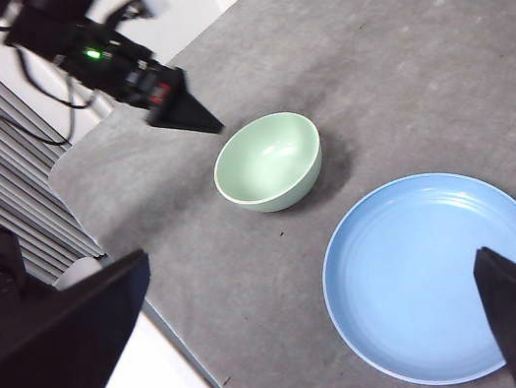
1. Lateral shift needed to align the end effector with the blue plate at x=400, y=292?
Right by 8.2 cm
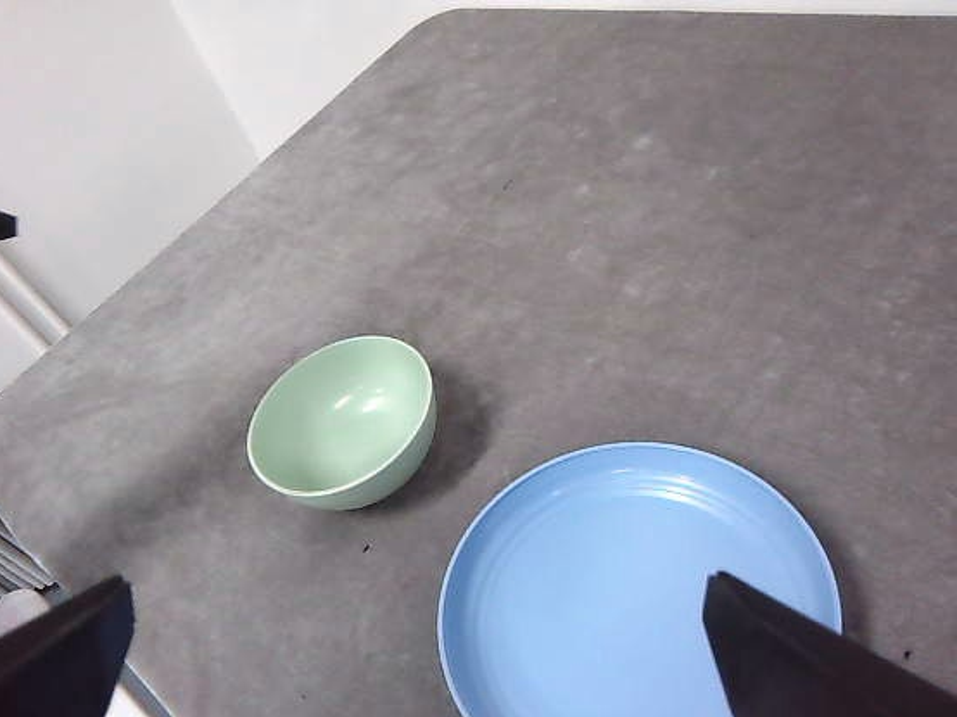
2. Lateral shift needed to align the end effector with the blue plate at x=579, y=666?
Right by 8.4 cm
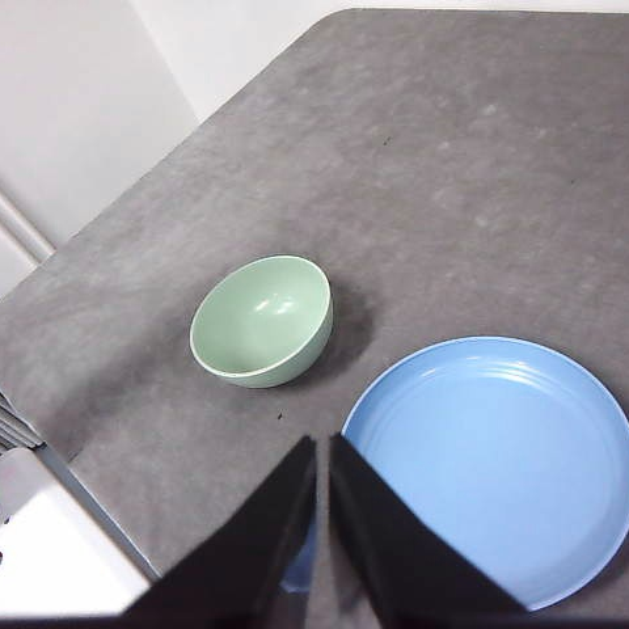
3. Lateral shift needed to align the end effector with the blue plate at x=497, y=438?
Right by 12.7 cm
